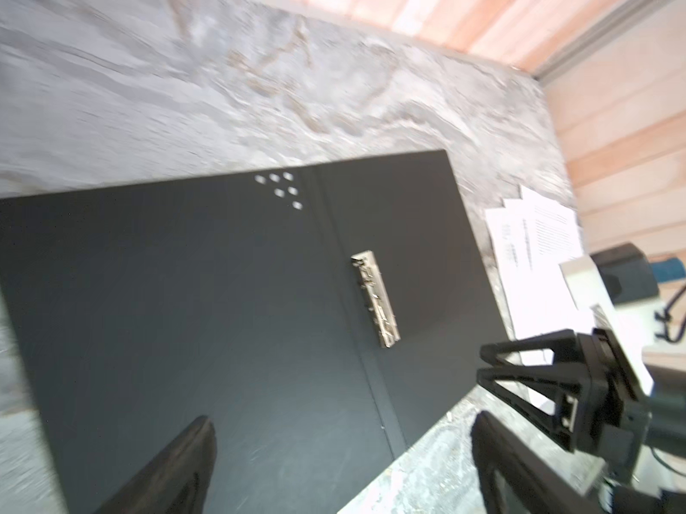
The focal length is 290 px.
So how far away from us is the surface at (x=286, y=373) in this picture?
10.2 in
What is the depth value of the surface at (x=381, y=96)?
15.6 in
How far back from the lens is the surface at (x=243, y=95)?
11.6 in
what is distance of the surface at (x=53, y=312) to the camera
7.6 in
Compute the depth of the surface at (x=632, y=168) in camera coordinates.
24.5 in
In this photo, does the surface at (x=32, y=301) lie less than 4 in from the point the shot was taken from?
no
